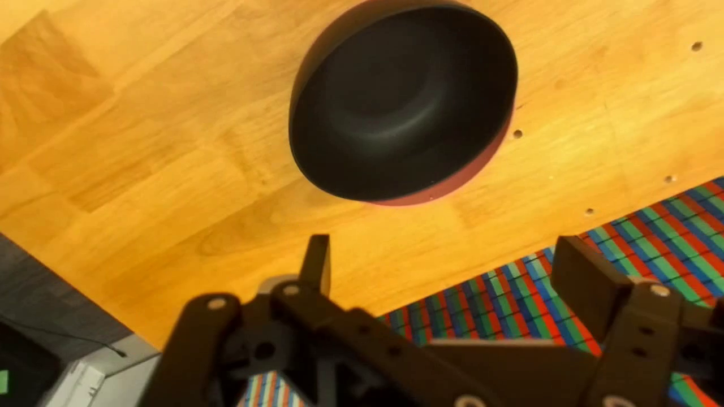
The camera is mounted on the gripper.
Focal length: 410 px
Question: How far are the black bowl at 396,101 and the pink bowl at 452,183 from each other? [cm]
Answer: 9.1cm

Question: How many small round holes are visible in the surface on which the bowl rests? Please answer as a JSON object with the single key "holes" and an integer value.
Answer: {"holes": 4}

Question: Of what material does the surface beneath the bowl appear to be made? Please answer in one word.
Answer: Wood

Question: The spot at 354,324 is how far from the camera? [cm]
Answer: 9.3cm

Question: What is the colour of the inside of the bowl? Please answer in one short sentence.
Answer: The inside of the bowl is black.

